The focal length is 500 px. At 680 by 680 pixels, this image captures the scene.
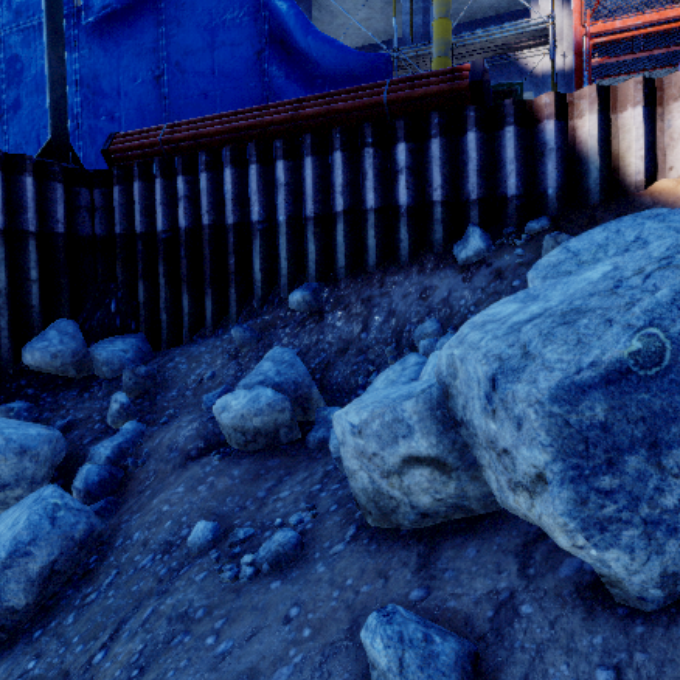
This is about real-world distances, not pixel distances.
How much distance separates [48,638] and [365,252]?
5388 millimetres

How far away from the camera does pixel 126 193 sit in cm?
928

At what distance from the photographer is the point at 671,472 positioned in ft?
4.94

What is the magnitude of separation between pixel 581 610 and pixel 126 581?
3.14 m

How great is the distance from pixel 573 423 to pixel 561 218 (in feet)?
16.6

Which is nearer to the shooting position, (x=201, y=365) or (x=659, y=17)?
(x=201, y=365)

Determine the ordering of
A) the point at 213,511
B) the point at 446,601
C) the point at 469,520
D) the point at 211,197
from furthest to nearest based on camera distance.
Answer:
1. the point at 211,197
2. the point at 213,511
3. the point at 469,520
4. the point at 446,601

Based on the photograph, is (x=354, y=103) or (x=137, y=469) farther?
(x=354, y=103)

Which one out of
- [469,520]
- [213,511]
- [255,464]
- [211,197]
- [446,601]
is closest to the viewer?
[446,601]

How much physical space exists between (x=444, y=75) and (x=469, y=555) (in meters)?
6.54

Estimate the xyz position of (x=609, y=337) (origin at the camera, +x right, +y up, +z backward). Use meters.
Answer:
(0.89, 0.01, -1.55)

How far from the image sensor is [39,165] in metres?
8.82

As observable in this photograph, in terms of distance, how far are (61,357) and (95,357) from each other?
460 millimetres

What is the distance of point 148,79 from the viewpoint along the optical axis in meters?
16.6

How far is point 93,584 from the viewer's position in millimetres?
3907

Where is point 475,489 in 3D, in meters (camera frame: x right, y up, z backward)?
(0.64, -0.69, -2.32)

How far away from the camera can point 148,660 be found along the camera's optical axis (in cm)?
280

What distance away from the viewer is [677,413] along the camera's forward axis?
1.50 meters

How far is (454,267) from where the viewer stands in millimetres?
6311

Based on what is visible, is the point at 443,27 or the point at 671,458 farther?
the point at 443,27

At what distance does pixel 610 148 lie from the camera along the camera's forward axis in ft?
18.7

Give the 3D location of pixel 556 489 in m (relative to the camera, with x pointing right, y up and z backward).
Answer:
(0.70, -0.47, -1.57)

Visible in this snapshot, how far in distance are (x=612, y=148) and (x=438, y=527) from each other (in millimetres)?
5394
